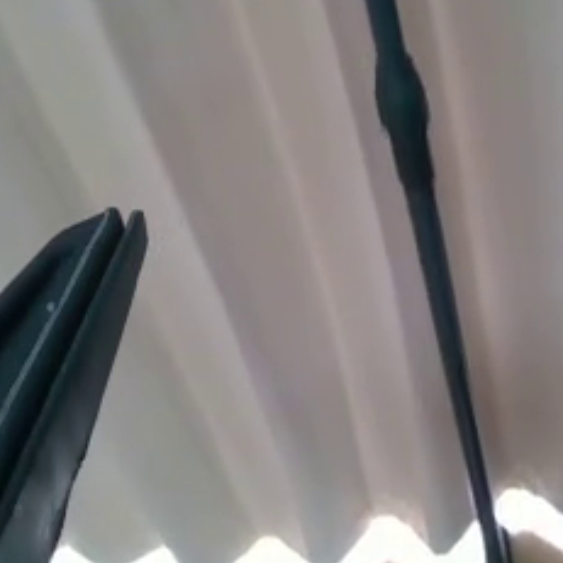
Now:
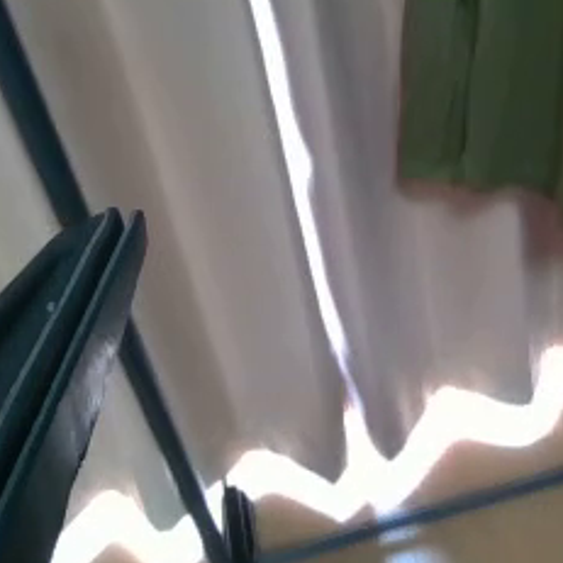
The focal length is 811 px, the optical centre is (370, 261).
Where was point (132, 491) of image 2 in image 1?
[415, 517]
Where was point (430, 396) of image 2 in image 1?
out of view
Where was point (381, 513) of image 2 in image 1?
out of view
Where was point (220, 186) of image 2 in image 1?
[529, 284]
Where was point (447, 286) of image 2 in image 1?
out of view
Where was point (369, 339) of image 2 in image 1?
out of view
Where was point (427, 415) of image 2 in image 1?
out of view
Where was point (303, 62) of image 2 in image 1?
out of view
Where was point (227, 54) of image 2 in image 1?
[556, 188]
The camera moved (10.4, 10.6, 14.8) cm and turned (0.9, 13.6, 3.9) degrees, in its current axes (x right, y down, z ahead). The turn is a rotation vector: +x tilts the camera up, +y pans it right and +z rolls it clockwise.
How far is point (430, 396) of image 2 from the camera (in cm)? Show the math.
Same point in image 1: out of view, so can't triangulate
Depth ≈ 103.8 cm
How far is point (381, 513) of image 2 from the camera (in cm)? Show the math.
Same point in image 1: out of view, so can't triangulate
Depth ≈ 100.1 cm
